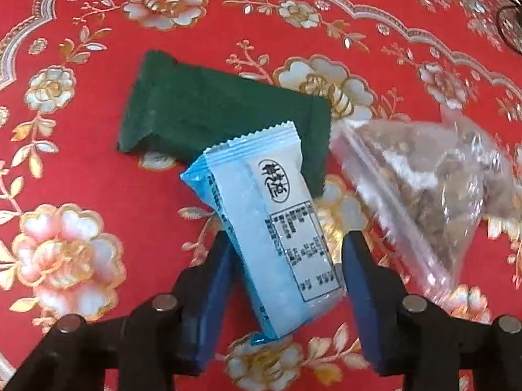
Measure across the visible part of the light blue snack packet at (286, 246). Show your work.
Actual size ≈ 7.1 cm
Opposite edges: (231, 139), (322, 314)
Size in the image = sqrt((322 - 231)^2 + (314 - 139)^2) = 197 px
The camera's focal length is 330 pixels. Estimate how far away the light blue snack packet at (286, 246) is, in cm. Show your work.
Depth = focal length * actual size / size in the image = 330 * 7.1 / 197 = 11.9 cm
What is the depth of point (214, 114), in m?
0.138
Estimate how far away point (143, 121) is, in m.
0.129
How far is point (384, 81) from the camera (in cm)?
20.1
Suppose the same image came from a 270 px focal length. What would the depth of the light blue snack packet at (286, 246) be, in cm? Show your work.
Depth = focal length * actual size / size in the image = 270 * 7.1 / 197 = 9.7 cm
